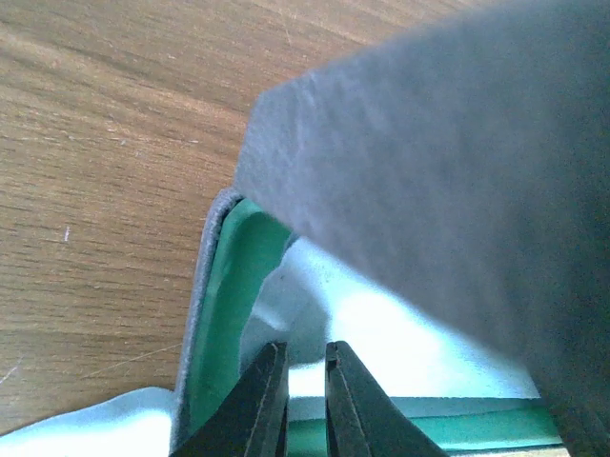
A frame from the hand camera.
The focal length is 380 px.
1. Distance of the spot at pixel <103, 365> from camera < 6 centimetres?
No.
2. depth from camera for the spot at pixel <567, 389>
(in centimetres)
11.6
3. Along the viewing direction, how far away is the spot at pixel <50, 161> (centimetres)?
7.3
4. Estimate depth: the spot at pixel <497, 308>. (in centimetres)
11.3
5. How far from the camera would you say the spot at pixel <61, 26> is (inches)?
2.7
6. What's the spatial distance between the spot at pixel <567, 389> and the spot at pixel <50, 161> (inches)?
6.0
